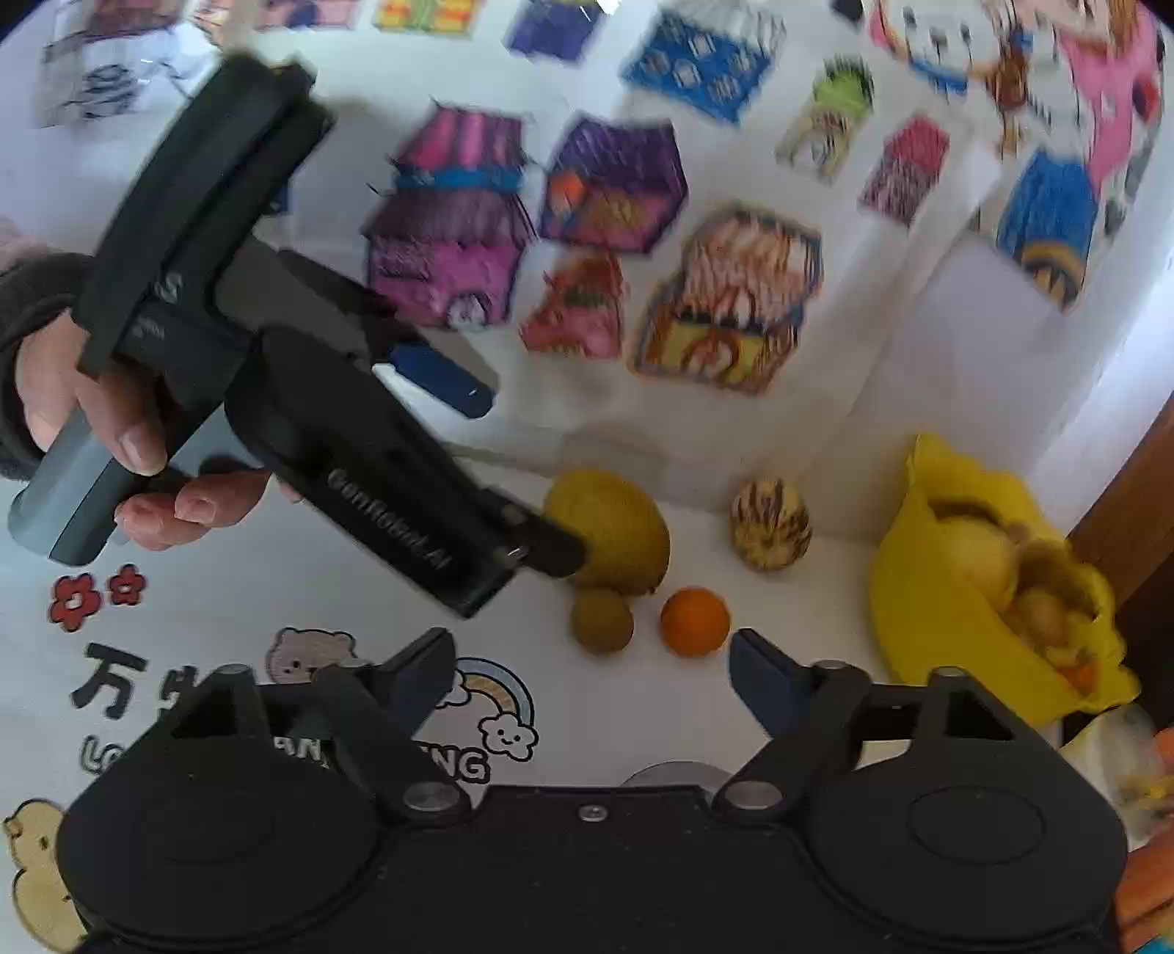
Query: the small orange fruit at pixel (695, 617), width
In m, please. Tell me briefly.
Result: roughly 0.034 metres
Query: Calculate the distance from the large yellow fruit at pixel (621, 528) to the small orange fruit at pixel (695, 617). In m, please. Answer in a sentence.
Result: It's about 0.055 metres.
